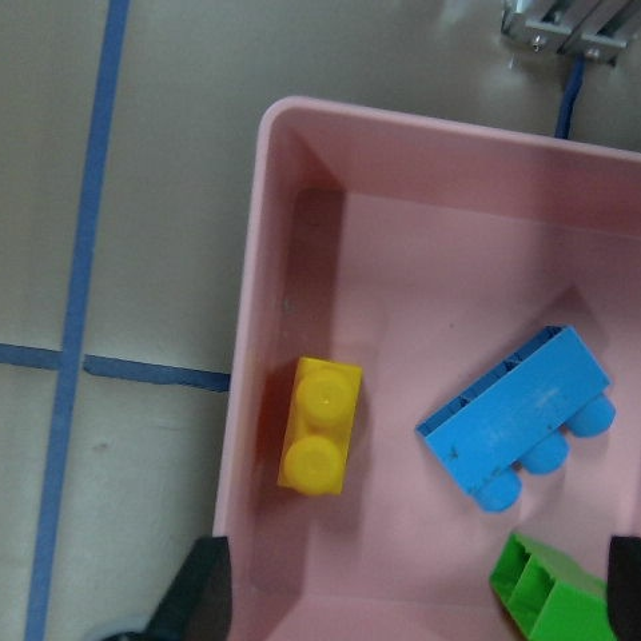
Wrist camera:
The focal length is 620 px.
- the blue block at <504, 421>_width: 0.06m
- the blue block at <504, 421> major axis length: 0.09m
